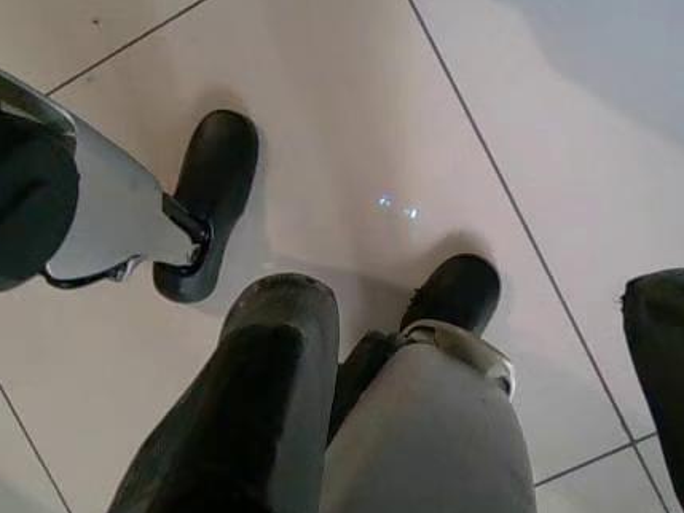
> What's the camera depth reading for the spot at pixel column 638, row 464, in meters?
0.612
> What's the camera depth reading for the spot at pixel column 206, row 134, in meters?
0.617
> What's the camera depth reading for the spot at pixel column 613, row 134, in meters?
0.569
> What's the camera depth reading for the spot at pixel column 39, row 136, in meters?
0.306
